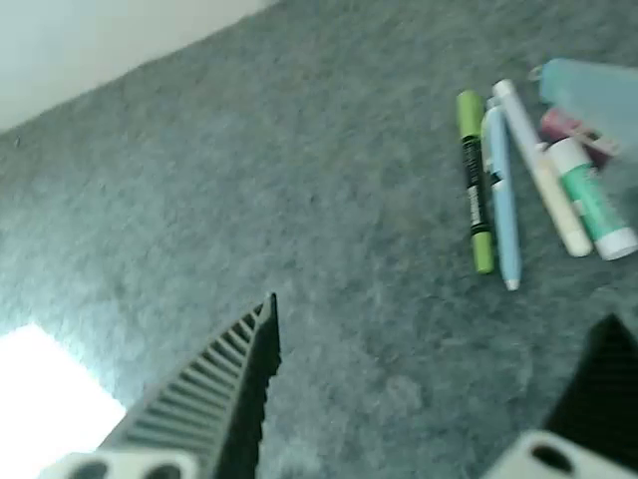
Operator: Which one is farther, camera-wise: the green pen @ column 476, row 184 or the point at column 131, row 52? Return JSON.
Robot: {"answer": "point at column 131, row 52"}
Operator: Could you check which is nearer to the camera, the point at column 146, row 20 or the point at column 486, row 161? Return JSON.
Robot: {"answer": "point at column 486, row 161"}
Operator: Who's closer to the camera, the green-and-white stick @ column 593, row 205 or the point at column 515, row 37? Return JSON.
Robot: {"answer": "green-and-white stick @ column 593, row 205"}
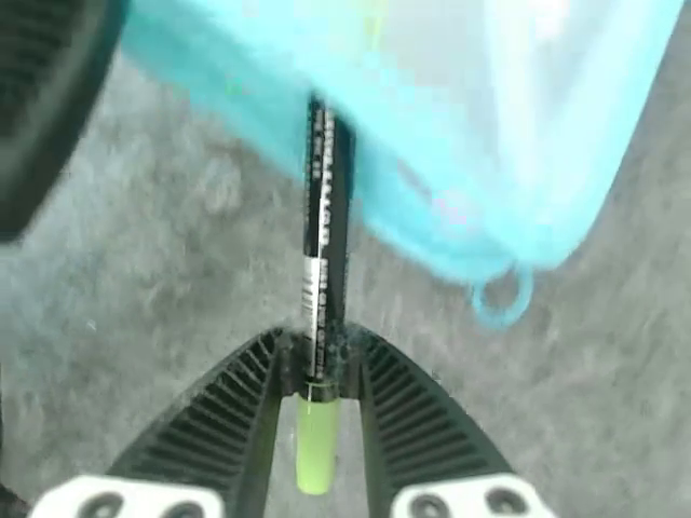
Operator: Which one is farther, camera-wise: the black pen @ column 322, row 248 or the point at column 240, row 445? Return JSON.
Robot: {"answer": "black pen @ column 322, row 248"}
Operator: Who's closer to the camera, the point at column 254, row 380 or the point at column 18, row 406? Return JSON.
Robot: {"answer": "point at column 254, row 380"}
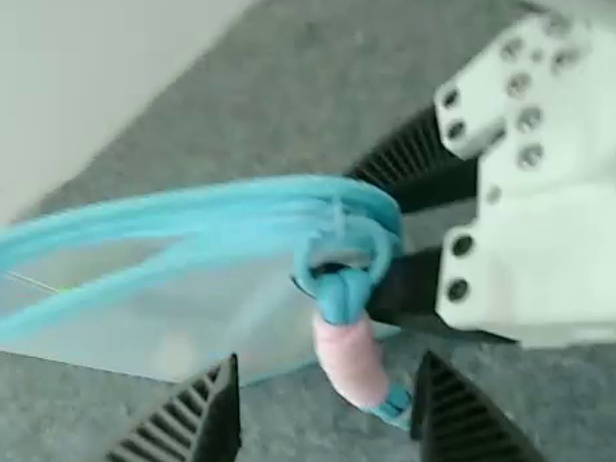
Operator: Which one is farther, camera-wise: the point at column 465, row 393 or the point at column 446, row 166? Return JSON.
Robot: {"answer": "point at column 446, row 166"}
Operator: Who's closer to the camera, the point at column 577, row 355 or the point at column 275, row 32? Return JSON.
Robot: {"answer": "point at column 577, row 355"}
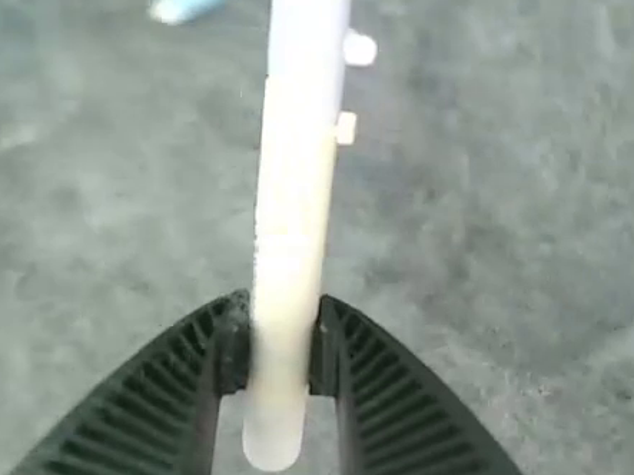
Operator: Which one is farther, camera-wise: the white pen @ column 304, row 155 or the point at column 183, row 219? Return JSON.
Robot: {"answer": "point at column 183, row 219"}
